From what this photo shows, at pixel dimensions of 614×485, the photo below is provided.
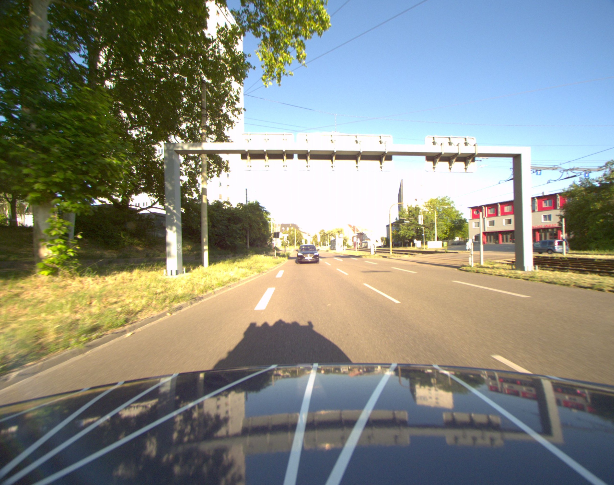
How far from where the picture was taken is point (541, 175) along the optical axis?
13990 mm

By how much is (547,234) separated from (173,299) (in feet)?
267

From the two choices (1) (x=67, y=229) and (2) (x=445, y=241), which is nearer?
(1) (x=67, y=229)

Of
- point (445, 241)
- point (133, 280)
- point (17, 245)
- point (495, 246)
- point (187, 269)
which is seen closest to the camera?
point (133, 280)

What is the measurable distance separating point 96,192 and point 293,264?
14378 millimetres

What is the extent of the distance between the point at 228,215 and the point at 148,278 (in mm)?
21593

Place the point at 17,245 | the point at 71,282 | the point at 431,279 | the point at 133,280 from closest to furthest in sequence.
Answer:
the point at 71,282
the point at 133,280
the point at 431,279
the point at 17,245

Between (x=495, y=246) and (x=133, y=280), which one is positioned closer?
(x=133, y=280)

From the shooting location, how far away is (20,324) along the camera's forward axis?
4666 mm

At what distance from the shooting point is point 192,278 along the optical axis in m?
10.3

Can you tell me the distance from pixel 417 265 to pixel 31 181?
18508 mm

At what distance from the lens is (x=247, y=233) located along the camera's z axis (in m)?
35.4

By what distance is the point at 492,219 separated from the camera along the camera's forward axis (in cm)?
6683

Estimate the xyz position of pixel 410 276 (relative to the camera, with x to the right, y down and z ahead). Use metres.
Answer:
(4.98, 1.63, 10.90)

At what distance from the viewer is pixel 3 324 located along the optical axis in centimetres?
464

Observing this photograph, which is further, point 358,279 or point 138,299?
point 358,279

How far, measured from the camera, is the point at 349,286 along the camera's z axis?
8713 millimetres

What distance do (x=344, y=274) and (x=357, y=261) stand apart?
9.44m

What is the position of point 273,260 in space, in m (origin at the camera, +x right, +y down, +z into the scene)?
(-2.78, 1.57, 19.61)

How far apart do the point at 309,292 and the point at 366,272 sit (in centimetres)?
540

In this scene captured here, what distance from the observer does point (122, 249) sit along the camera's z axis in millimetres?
17697

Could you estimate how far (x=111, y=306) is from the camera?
5932 millimetres

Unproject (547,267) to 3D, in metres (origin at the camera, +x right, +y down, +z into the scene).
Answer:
(13.89, 1.43, 12.81)
